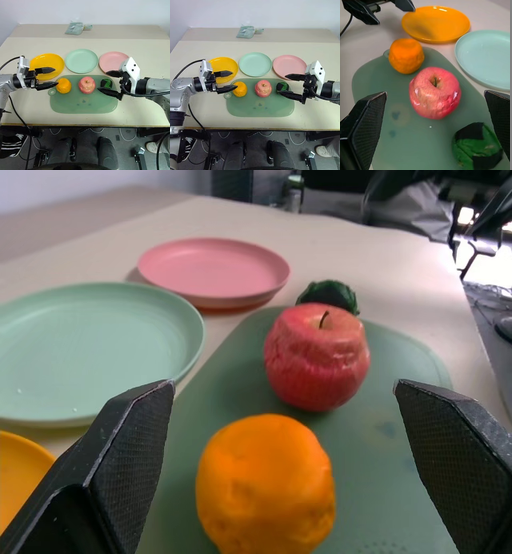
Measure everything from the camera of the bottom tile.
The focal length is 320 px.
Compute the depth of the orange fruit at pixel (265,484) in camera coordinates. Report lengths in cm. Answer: 13.2cm, roughly.
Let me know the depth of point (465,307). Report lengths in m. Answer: It's roughly 0.411m from the lens.
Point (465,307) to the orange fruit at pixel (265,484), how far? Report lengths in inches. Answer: approx 16.1in
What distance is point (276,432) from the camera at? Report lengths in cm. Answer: It's about 15.5cm away.
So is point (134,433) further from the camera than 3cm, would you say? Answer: yes
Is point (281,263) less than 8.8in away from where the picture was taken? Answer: no
